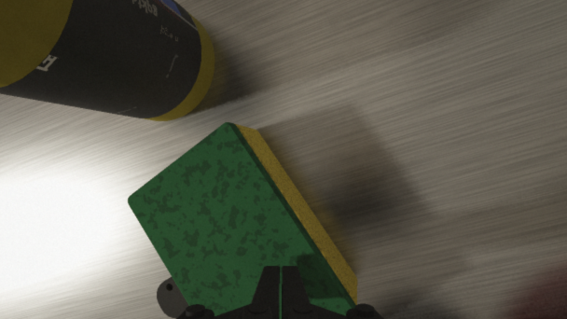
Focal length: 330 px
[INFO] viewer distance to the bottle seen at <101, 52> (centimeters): 10.6
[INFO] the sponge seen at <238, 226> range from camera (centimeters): 13.3
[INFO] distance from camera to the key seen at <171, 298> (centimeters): 17.8
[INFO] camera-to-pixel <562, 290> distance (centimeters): 14.0
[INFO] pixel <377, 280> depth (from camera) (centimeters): 15.7
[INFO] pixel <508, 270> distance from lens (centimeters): 14.5
